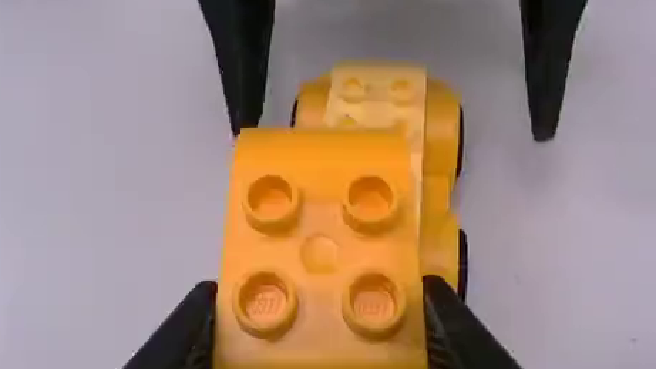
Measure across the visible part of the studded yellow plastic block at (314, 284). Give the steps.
True span ≈ 3.1 cm
Edges: (219, 284), (420, 284)
Span in pixels = 420 - 219 = 201 px
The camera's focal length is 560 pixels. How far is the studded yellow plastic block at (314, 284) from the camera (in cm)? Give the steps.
Depth = focal length × true span / span in pixels = 560 × 3.1 / 201 = 8.6 cm
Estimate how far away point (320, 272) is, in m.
0.087
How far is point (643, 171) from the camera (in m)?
0.203
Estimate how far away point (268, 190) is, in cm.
9.5
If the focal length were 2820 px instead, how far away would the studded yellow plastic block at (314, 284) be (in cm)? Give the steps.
Depth = focal length × true span / span in pixels = 2820 × 3.1 / 201 = 43.5 cm
